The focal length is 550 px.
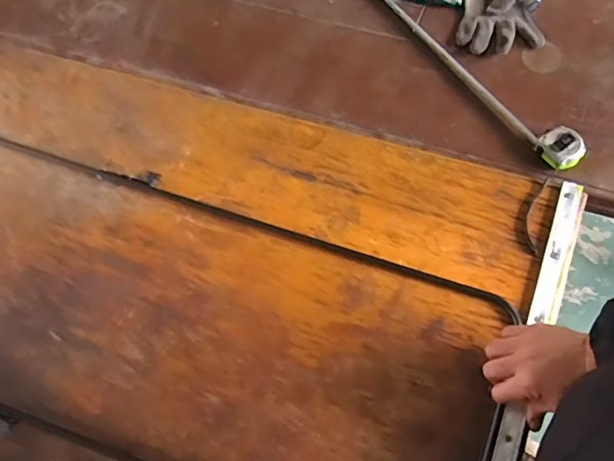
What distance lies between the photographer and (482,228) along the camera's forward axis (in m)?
0.736

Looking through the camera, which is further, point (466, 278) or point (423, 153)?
point (423, 153)

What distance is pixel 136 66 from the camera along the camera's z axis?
0.996m

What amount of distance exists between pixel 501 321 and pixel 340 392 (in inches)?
8.78

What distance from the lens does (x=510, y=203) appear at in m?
0.737

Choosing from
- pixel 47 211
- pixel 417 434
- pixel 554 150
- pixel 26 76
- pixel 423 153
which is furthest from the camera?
pixel 26 76

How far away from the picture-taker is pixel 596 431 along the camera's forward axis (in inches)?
12.91

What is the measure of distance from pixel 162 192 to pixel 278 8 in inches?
15.12

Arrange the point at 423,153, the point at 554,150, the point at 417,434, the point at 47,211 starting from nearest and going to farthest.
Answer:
1. the point at 417,434
2. the point at 554,150
3. the point at 423,153
4. the point at 47,211

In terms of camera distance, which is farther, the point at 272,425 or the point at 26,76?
the point at 26,76

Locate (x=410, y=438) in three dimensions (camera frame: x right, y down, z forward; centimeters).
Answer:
(12.6, 25.1, 65.3)

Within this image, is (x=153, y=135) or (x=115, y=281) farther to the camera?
(x=153, y=135)

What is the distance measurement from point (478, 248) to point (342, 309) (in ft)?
0.662

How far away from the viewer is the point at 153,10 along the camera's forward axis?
1.048 metres

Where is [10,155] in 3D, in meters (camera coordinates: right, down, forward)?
(-0.437, -0.113, 0.974)

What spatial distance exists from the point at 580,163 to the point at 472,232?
19.0cm

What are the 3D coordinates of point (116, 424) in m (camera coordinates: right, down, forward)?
(-0.224, 0.239, 0.746)

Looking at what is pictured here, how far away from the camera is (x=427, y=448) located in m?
0.645

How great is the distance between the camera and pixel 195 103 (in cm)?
93.8

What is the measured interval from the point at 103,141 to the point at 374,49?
44.9cm

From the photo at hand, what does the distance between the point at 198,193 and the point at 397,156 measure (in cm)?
29.7

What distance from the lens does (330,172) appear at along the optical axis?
0.839 m

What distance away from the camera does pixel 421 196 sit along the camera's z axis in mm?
778
